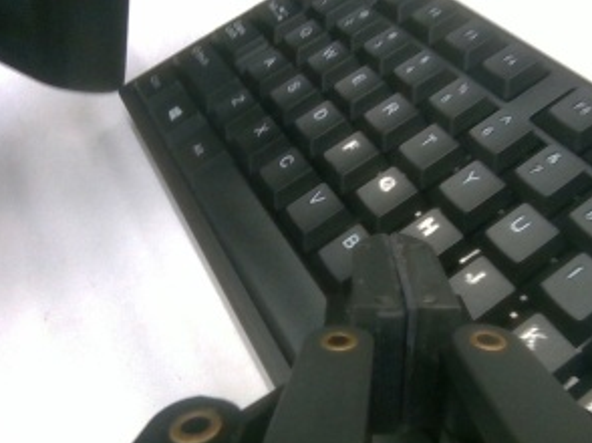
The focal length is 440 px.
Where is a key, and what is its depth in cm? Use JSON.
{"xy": [484, 288], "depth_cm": 10.7}
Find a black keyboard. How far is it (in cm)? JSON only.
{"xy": [351, 119], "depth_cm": 14.7}
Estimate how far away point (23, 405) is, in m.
0.136
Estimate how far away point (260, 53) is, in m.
0.171
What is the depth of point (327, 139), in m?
0.143
